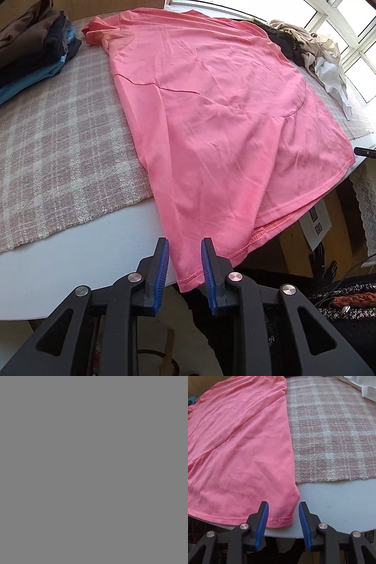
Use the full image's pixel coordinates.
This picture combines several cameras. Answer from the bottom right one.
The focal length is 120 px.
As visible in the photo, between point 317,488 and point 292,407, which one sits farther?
point 292,407

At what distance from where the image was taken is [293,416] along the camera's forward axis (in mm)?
197

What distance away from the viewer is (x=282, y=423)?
19.1cm

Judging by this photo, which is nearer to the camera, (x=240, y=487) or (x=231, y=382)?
(x=240, y=487)

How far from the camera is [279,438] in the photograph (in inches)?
7.16

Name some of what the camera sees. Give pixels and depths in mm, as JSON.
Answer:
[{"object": "pink T-shirt", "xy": [237, 439], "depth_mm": 205}, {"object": "pink plaid cloth", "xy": [348, 434], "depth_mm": 162}, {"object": "white table", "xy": [357, 499], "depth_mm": 130}]

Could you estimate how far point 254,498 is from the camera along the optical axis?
0.531ft

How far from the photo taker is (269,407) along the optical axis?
0.21 metres

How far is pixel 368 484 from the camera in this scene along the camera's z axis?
0.430 ft

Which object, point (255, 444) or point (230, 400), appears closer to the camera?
point (255, 444)

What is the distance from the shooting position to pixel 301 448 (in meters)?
0.17

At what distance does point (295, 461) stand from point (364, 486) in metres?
0.11

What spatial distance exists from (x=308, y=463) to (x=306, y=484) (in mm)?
31

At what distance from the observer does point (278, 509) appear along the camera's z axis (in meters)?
0.15

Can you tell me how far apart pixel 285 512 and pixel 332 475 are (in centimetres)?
8.1

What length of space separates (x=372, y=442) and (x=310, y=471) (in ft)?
0.41

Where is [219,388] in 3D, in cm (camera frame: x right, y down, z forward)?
(-26.9, -35.5, 35.0)

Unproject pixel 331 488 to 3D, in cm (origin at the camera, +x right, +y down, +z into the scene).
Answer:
(6.8, 2.6, 14.5)
